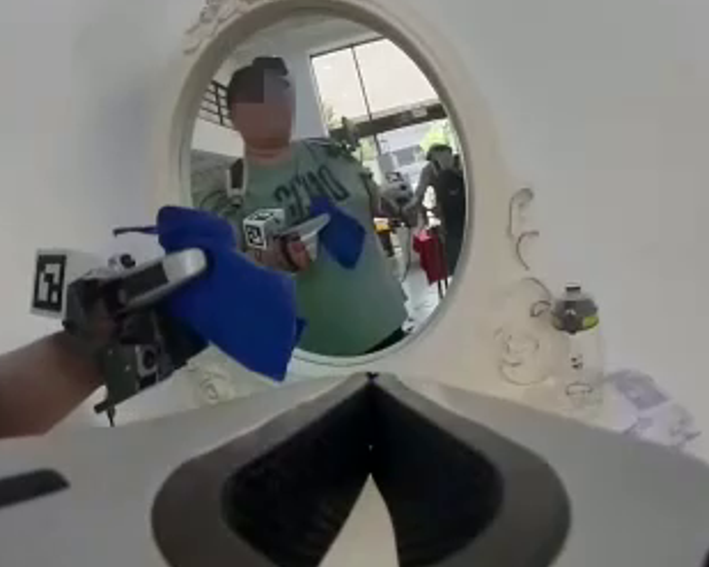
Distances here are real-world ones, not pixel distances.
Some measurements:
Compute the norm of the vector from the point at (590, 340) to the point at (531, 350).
8.9 cm
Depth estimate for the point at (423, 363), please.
52.5 cm
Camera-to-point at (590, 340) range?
42.5 cm
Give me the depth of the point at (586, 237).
44.0 cm
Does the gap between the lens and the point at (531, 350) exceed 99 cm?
No
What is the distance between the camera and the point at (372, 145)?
48.0 cm
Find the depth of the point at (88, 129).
47.8 cm
